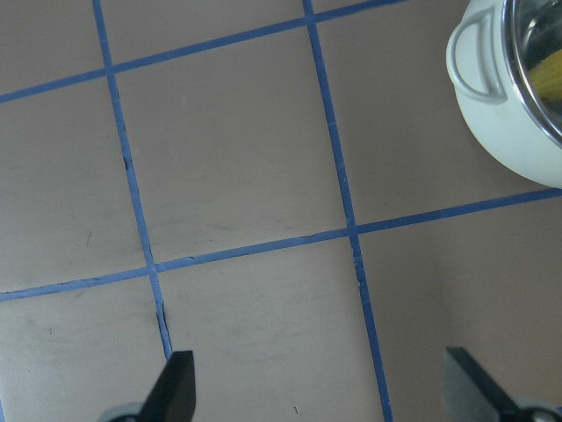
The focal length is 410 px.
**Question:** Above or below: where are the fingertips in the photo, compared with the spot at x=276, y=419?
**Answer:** above

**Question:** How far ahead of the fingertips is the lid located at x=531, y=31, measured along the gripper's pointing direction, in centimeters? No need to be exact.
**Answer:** 25 centimeters

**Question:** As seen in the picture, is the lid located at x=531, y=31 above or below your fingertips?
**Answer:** above

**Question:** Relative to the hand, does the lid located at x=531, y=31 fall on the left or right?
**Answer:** right

